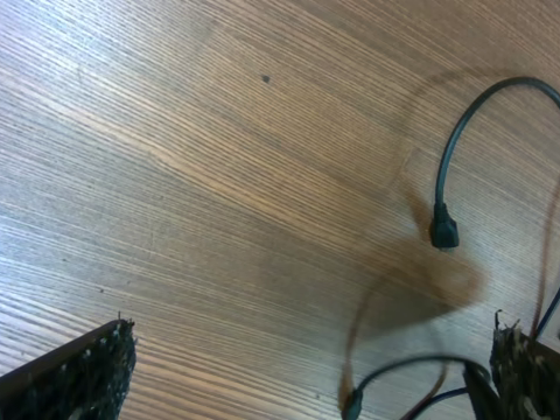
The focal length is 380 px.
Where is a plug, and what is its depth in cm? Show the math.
Position in the image: (443, 231)
Edges: (439, 205), (446, 248)
Apparent size = √((446 − 439)² + (248 − 205)²) = 44 px
Real size ≈ 3.7 cm
Distance = focal length × real size / apparent size = 380 × 3.7 / 44 = 32.0 cm
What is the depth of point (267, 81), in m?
0.253
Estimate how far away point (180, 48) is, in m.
0.236
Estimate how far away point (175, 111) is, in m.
0.245
